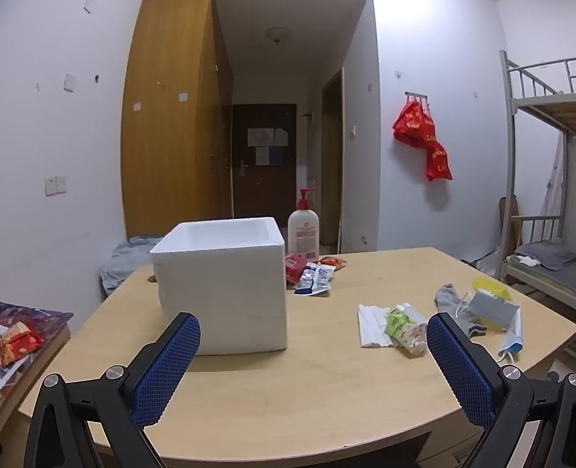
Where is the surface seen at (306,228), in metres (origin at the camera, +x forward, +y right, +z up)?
(0.680, 0.046, 0.015)

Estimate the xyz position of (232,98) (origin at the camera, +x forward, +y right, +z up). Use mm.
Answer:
(3957, -940, 2209)

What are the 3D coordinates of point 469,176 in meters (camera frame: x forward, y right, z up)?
(1.879, 1.530, 0.499)

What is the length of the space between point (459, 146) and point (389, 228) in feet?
3.119

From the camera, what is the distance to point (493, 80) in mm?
1686

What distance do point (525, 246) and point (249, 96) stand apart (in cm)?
421.7

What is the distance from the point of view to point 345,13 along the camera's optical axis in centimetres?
189.9

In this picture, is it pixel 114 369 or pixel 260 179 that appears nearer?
pixel 114 369

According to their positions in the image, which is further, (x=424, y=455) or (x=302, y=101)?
(x=302, y=101)

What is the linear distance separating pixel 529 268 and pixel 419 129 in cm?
119.5

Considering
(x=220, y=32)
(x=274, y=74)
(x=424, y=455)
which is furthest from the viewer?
(x=274, y=74)

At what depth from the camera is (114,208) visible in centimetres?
159.2

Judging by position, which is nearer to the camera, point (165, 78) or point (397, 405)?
point (397, 405)

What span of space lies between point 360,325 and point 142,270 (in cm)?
61.1

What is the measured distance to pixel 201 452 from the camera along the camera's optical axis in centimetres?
19.2

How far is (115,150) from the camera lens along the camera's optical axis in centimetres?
154.9

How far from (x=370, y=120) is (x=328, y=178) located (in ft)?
4.406

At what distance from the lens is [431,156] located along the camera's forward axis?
1730mm

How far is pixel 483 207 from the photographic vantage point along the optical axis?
77.37 inches

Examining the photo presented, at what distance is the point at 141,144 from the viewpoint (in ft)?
5.404

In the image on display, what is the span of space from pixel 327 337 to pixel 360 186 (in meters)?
1.946

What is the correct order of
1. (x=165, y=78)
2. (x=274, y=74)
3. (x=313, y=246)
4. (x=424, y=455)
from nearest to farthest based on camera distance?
(x=424, y=455), (x=313, y=246), (x=165, y=78), (x=274, y=74)

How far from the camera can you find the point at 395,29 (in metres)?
1.529
